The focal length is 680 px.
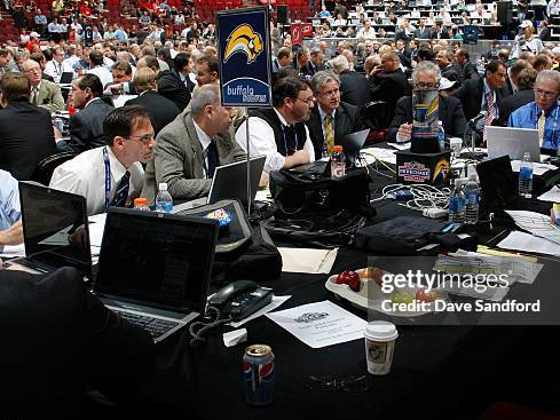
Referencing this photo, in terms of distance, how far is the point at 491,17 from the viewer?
18.9 m

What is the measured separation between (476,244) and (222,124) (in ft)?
5.98

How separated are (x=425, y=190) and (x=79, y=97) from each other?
11.7 feet

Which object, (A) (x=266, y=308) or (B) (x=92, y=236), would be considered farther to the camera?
(B) (x=92, y=236)

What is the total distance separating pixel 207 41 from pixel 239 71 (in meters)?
12.5

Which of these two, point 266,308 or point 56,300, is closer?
point 56,300

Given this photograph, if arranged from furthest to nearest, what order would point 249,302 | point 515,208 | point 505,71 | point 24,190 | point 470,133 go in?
point 505,71 → point 470,133 → point 515,208 → point 24,190 → point 249,302

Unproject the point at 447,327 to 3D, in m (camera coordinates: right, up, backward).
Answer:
(0.56, -0.39, -2.23)

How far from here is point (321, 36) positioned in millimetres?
19835

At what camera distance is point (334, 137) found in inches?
212

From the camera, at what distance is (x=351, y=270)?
272cm

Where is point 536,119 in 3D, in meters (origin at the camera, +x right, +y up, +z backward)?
(2.02, 0.71, -5.25)

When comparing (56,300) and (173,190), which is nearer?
(56,300)

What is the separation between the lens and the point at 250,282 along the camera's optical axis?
2463 millimetres

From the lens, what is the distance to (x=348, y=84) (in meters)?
7.82

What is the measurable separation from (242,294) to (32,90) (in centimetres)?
635

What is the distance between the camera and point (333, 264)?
2.84m

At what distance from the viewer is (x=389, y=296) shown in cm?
236

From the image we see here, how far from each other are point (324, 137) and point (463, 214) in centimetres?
234

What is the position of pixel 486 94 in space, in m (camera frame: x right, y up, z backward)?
(2.33, 1.31, -7.57)

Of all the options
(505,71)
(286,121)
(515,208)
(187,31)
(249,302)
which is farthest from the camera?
(187,31)

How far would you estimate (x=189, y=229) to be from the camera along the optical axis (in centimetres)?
220

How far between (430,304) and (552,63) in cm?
780
